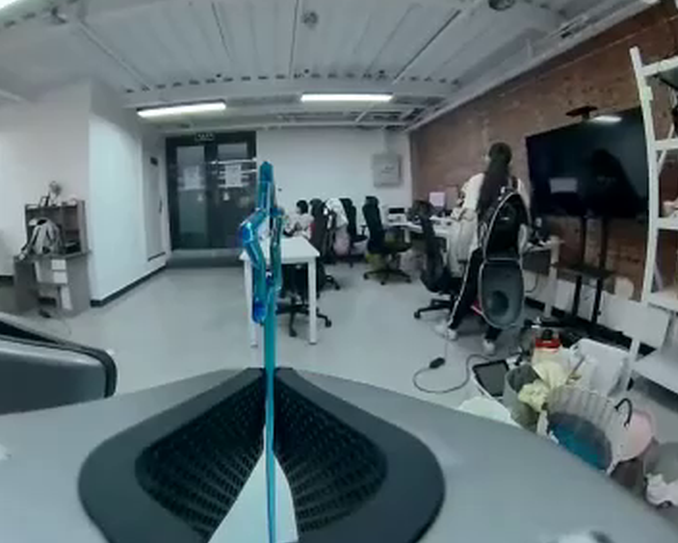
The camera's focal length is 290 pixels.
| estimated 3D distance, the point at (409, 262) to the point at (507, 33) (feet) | 11 |
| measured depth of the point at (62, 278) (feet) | 7 |
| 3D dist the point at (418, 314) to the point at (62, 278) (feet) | 12 |
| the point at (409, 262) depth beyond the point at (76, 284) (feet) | 8 |
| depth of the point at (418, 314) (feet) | 9 |
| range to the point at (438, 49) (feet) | 9 |
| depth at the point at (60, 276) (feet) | 7 |
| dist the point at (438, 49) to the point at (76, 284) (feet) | 16 |
